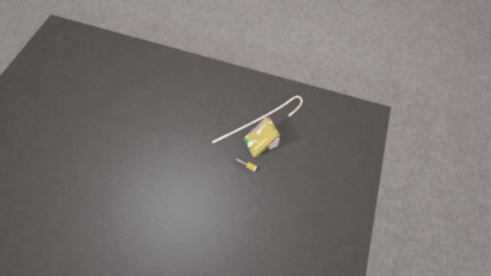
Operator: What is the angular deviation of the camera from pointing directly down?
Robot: approximately 23 degrees
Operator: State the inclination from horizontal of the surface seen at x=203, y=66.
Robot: approximately 0 degrees
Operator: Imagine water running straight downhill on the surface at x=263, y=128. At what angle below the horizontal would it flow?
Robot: approximately 51 degrees
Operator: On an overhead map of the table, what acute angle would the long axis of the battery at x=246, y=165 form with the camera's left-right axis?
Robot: approximately 28 degrees
